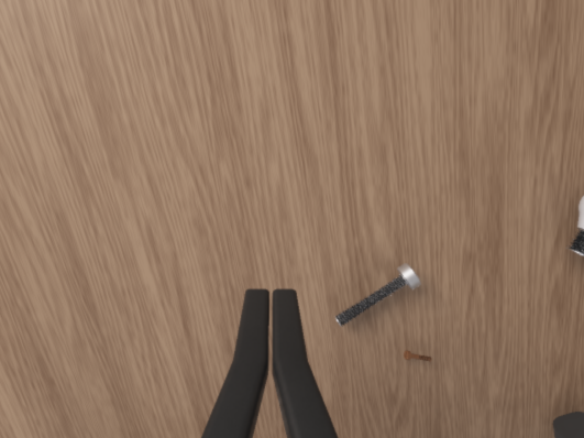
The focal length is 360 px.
Say the depth of the spot at pixel (566, 43). Answer in mm. Leave out the unit. Answer: 200
At what distance from the camera does the bolt located at (383, 292) appear? Answer in mm. Leave out the unit. Answer: 219
Measure the straight-line distance from the bolt located at (383, 292) to the spot at pixel (455, 424). Answer in mm. Leave out the unit. Answer: 128
